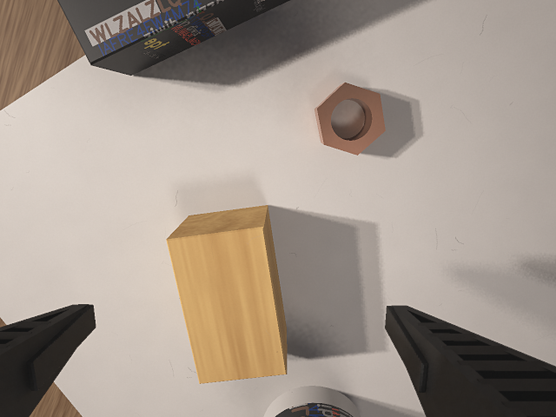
Q: How much reach is still needed along the approach axis to get level with the point at (486, 285)? Answer in cm. Return JSON.
A: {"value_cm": 12.1}
Q: would 5 cm of forward travel leave the gripper short of the block at (230, 294)
Return JSON.
A: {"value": true}
Q: Would moving the gripper 20 cm in its pointing direction leave it still before the nut? Return JSON.
A: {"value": false}
